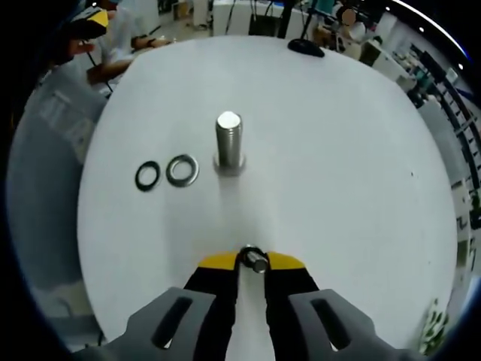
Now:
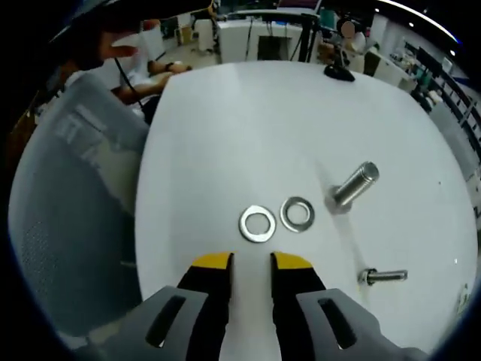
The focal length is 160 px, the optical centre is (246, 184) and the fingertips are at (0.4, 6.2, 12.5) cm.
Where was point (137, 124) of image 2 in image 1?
[99, 102]
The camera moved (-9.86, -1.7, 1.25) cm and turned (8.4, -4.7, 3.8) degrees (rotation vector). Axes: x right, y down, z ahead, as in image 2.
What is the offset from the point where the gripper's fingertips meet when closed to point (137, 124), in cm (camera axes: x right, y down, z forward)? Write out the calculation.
Same point in image 1: (99, 102)
Lens distortion: too large to triangulate
Estimated depth ≈ 20.2 cm
Right of the camera ≈ -17.6 cm
Down from the camera ≈ -9.7 cm
Offset = (right, down, depth) − fingertips = (-17.6, -9.7, 20.2) − (0.4, 6.2, 12.5) = (-18.0, -15.9, 7.7) cm
Between the fingers? no
